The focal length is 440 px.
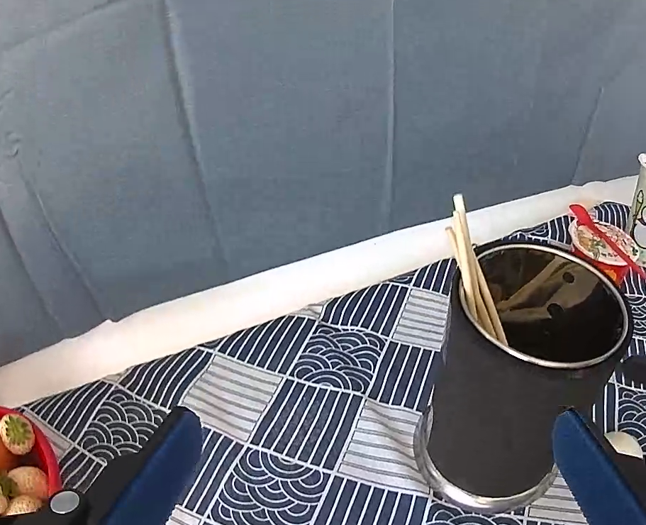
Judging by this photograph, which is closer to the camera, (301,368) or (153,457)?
(153,457)

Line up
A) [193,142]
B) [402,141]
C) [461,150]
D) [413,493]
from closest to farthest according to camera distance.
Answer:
1. [413,493]
2. [193,142]
3. [402,141]
4. [461,150]

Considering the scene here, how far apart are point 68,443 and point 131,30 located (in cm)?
35.3

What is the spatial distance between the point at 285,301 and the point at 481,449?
0.271 metres

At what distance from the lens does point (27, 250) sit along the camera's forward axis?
355 mm

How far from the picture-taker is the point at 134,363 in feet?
1.309

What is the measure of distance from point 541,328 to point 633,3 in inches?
21.75

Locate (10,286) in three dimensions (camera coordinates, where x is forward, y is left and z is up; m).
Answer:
(0.365, 0.324, -0.019)

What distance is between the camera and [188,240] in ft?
1.395

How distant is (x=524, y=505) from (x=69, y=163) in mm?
459

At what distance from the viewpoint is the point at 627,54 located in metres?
0.487

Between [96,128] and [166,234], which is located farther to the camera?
[166,234]

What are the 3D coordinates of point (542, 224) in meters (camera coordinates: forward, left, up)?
(0.538, -0.295, 0.055)

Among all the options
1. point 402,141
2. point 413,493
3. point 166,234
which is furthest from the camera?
point 402,141

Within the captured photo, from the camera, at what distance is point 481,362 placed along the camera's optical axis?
0.641 feet

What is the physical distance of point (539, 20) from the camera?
0.413 metres

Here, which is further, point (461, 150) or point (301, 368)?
point (461, 150)

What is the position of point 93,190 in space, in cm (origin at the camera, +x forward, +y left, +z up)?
(35.5, 20.9, 6.7)

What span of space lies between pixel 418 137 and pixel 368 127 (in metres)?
0.064

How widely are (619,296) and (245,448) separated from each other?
28.9 centimetres

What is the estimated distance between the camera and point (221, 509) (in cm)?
27.8

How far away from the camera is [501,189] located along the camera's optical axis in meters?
0.554

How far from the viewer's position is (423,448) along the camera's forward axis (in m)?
0.305
